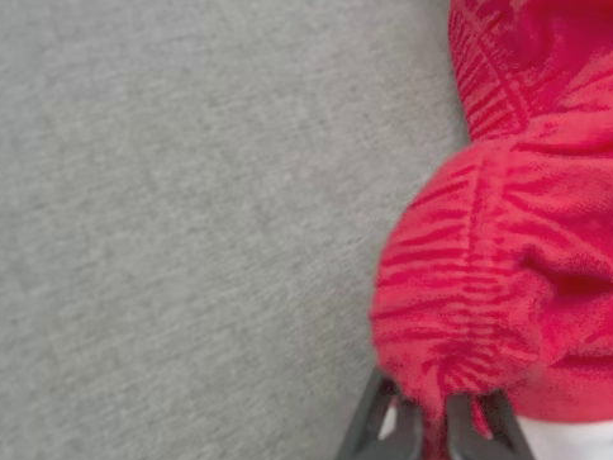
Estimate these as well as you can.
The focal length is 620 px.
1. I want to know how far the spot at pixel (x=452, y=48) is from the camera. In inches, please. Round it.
7 in.
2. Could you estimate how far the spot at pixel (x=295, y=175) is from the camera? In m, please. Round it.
0.16 m.
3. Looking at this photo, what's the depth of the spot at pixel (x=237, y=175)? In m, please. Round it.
0.16 m.
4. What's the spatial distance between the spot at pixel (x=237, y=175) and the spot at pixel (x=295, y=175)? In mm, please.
14 mm.
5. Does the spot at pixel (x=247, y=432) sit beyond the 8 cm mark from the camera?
Yes.
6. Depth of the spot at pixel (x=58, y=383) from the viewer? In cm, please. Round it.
13 cm.
